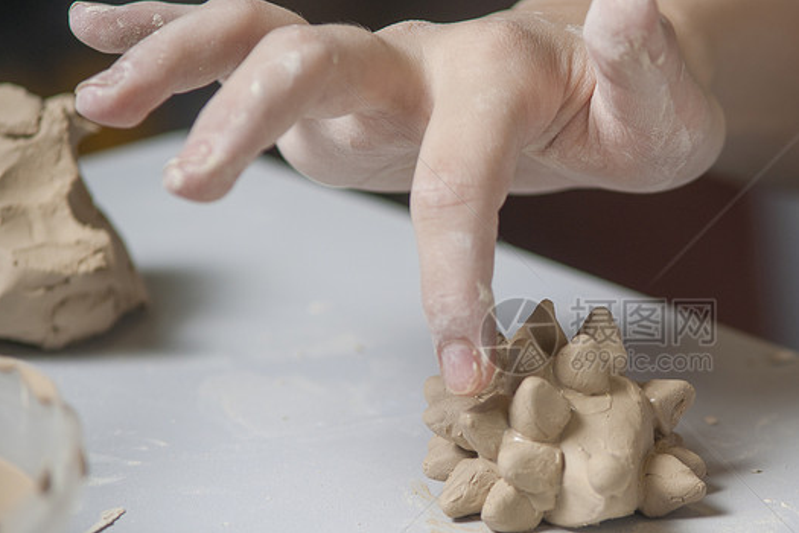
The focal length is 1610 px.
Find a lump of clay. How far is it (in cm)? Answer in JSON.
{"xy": [560, 433], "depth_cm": 35.9}
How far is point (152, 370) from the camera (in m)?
0.435
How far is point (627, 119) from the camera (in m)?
0.388
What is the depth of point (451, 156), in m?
0.360
